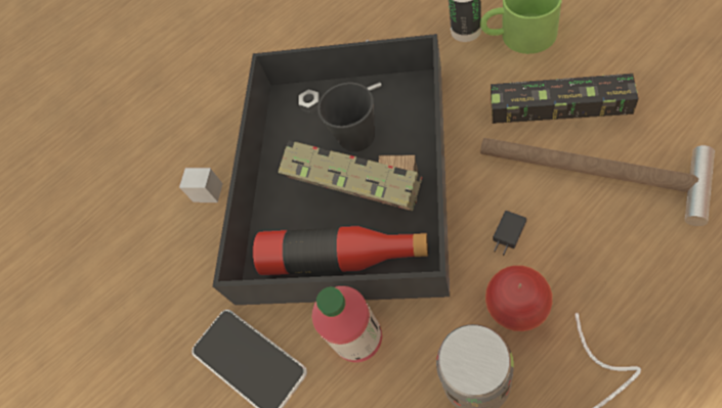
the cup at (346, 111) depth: 894 millimetres
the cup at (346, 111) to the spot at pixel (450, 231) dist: 254 millimetres
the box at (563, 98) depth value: 818 millimetres
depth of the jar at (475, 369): 597 millimetres
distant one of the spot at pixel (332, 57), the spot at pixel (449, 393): the spot at pixel (332, 57)
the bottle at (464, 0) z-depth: 880 millimetres
